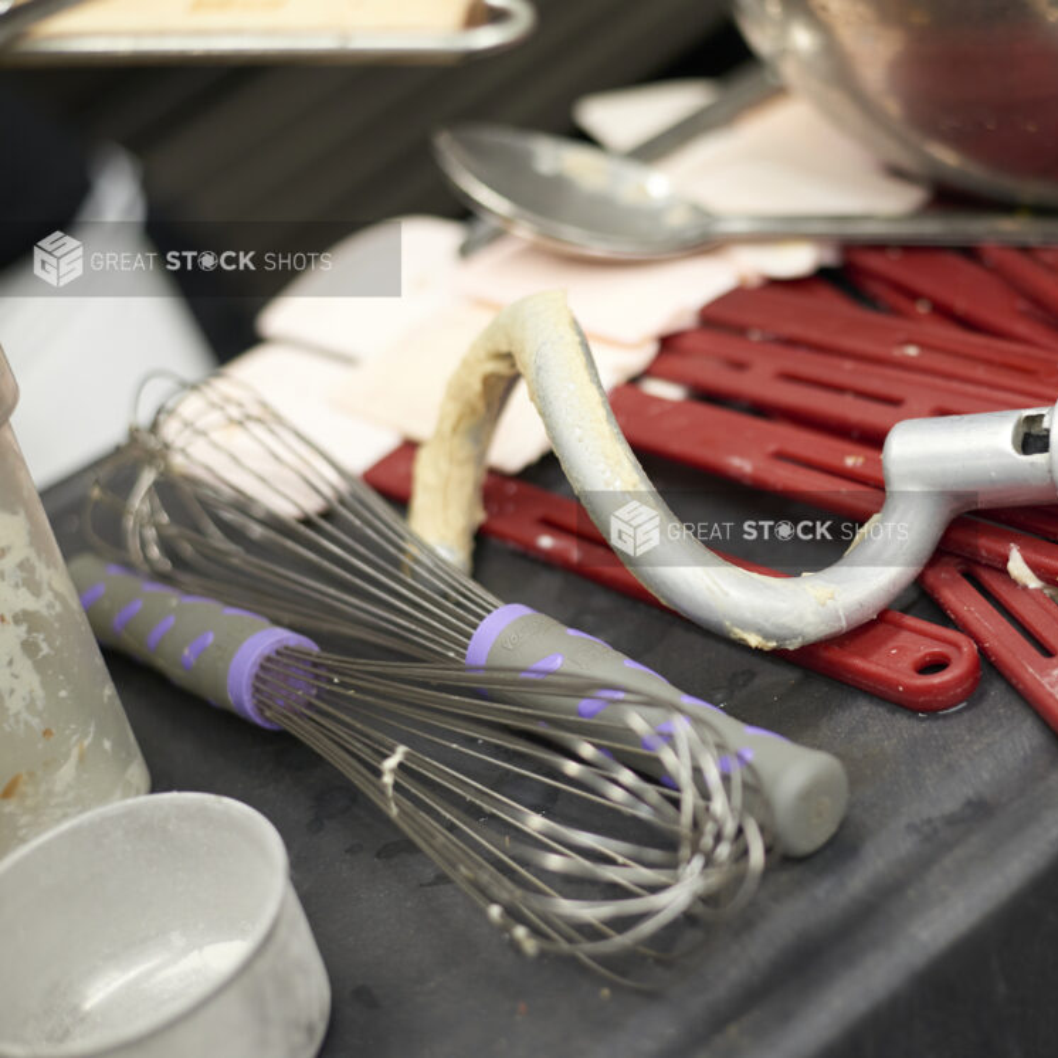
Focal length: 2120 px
What distance separates the metal serving spoon near (672,229) from the camera? A rough figure will do.
The metal serving spoon near (672,229) lies at roughly 774 mm from the camera.
Estimate depth: the purple and gray whisk handle near (762,750). A rough figure will do.
Along the camera's viewing axis, the purple and gray whisk handle near (762,750) is 545 mm out.
How far away from the viewer does the whisk near (379,579) sit? A rough figure will do.
Relative to the camera, the whisk near (379,579) sits at a depth of 642 mm.
Do you think the surface at (109,843) or the surface at (168,638) is closer to the camera?
Comparing the surface at (109,843) with the surface at (168,638), the nearer to the camera is the surface at (109,843).
Checking: how far is the surface at (1011,233) from my camera right now? A rough figure will do.
The image puts the surface at (1011,233) at a depth of 728 mm.
Give me the depth of the surface at (870,800). A rough figure will do.
The surface at (870,800) is at a depth of 566 mm.
